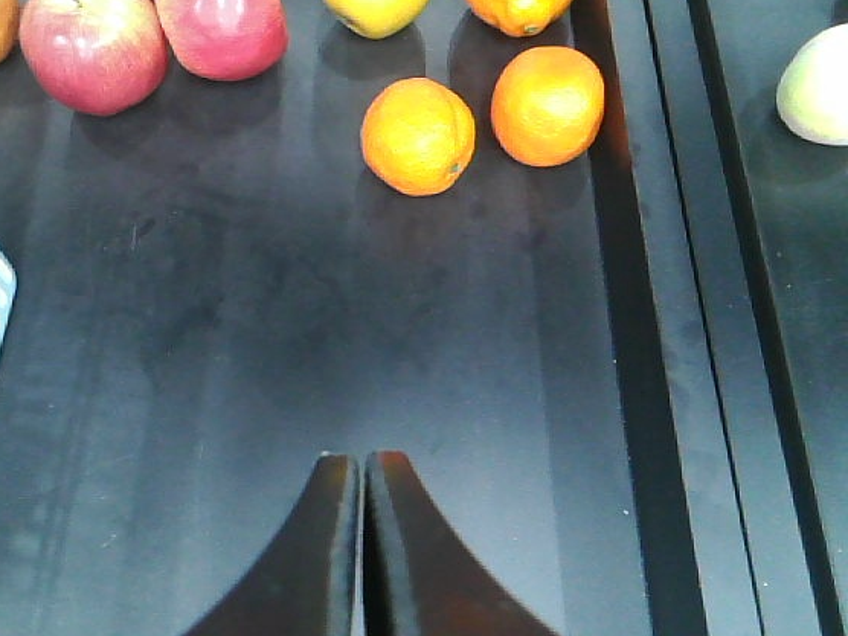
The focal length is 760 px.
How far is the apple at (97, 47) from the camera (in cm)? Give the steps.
Physical span ≈ 9.4 cm
Opposite edges: (22, 47), (167, 47)
Span in the image = 167 - 22 = 145 px
Distance from the camera = focal length * physical span / span in the image = 760 * 9.4 / 145 = 49.3 cm
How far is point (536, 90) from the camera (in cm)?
48.0
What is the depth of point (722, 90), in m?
0.50
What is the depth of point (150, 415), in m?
0.46
